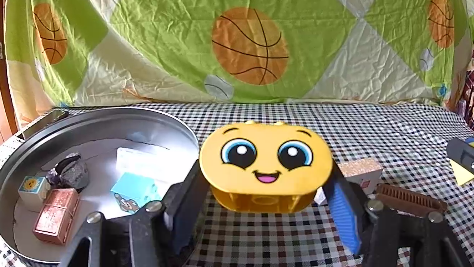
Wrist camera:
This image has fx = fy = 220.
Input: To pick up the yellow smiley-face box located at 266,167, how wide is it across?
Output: 61 mm
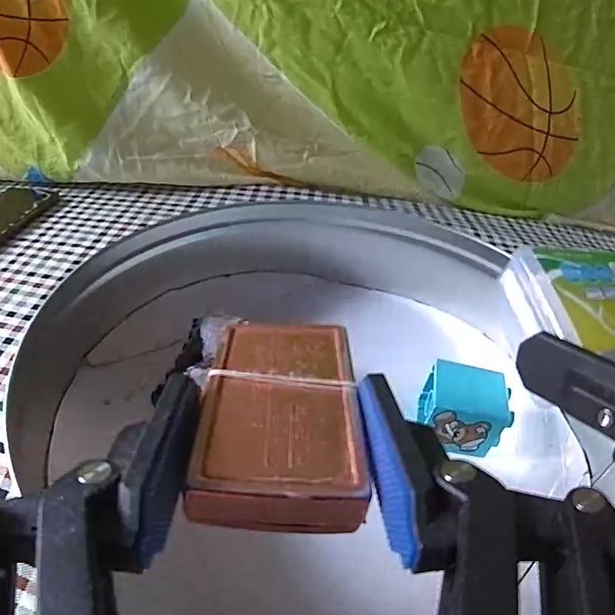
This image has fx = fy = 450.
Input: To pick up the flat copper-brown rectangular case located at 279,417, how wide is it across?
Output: 40 mm
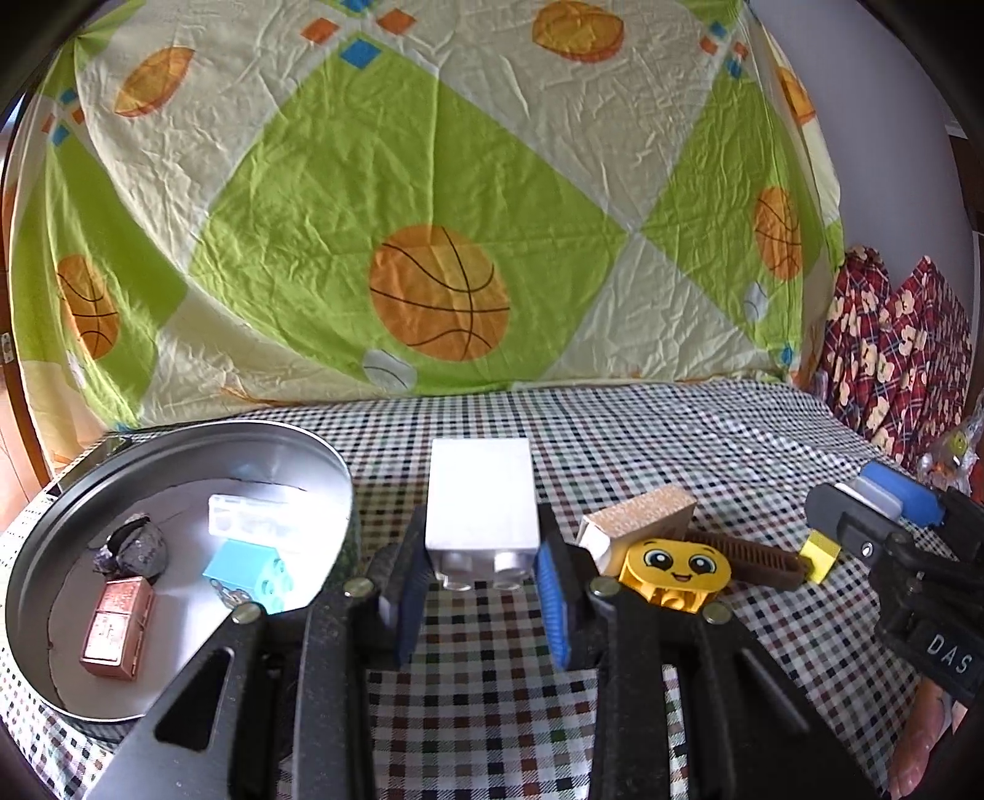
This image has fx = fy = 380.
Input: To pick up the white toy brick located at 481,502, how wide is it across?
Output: 32 mm
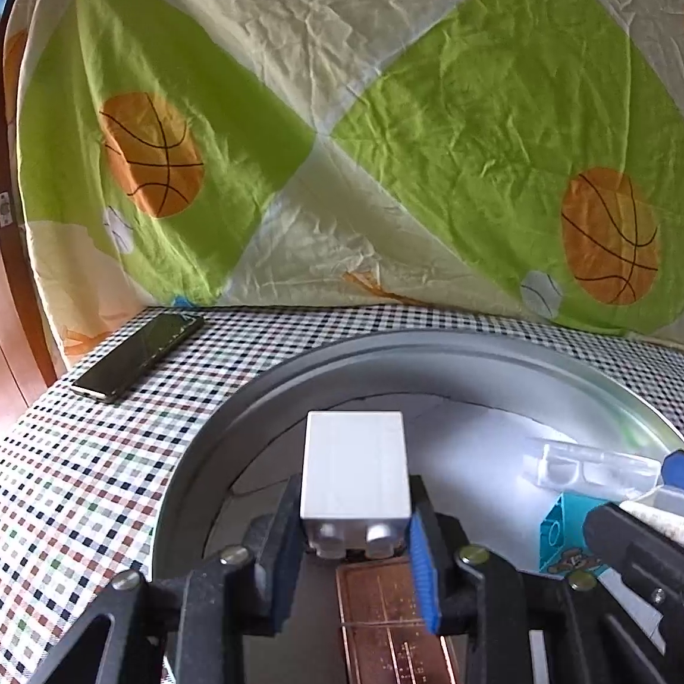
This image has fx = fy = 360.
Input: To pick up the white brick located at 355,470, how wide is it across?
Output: 32 mm
